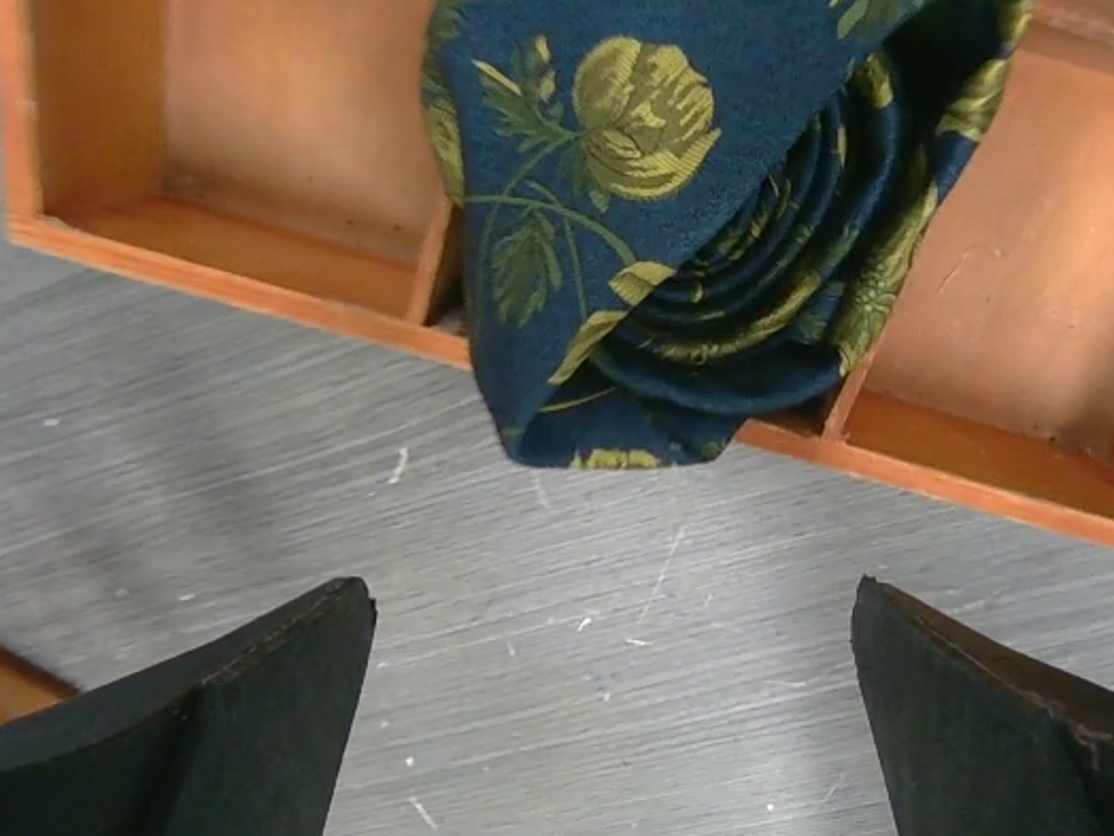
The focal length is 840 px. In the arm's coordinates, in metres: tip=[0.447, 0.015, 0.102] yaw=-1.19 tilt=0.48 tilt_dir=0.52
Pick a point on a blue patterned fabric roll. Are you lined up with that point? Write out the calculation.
Blue patterned fabric roll: at (700, 171)
Where the gripper would land: (635, 443)
Error right in the picture ≈ 0.014 m
Error up in the picture ≈ 0.071 m
Picture right, in the arm's axes = (cos(yaw), sin(yaw)) = (cos(-1.19), sin(-1.19)) = (0.372, -0.928)
Picture up, in the arm's axes = (-sin(yaw), cos(yaw)) = (0.928, 0.372)
Move = error right × picture right + error up × picture up = 0.014 × (0.372, -0.928) + 0.071 × (0.928, 0.372) = (0.071, 0.013) m
Goal = tip + move = (0.447, 0.015) + (0.071, 0.013) = (0.518, 0.028) m
Distance to move = √(0.071² + 0.013²) = 0.072 m
Lined up (within 0.02 m)? 0.072 ≥ 0.02, so no
